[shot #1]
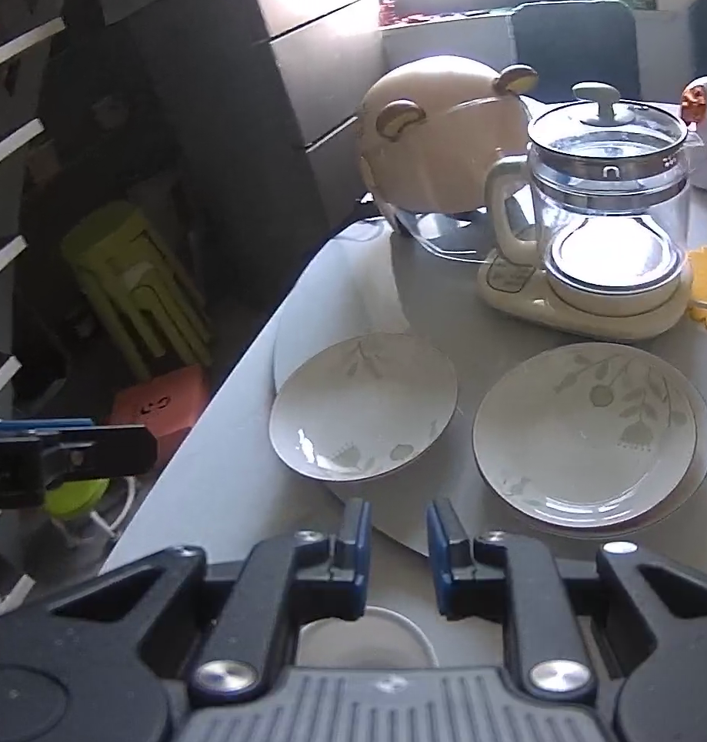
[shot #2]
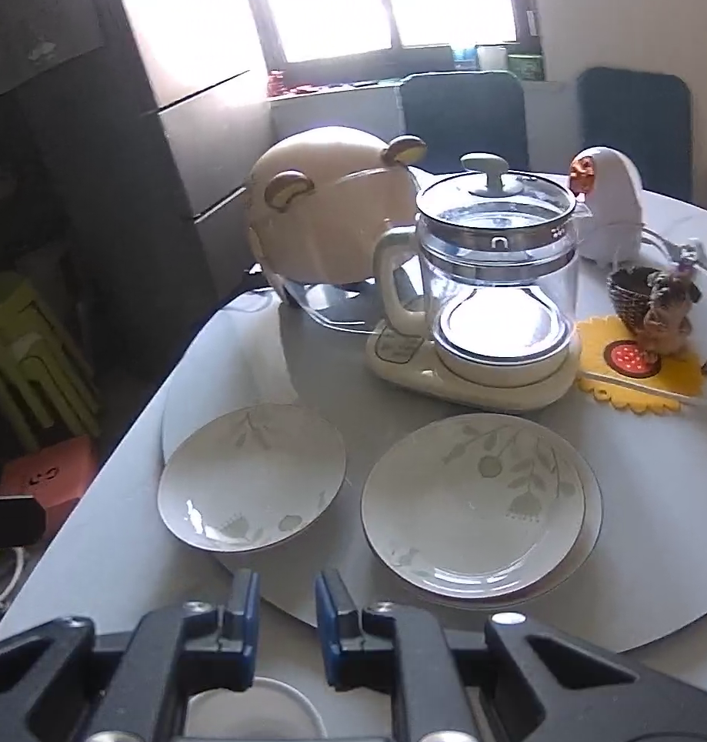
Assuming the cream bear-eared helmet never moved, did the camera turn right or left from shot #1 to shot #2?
right

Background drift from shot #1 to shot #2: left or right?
left

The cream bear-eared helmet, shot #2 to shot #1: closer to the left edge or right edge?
right edge

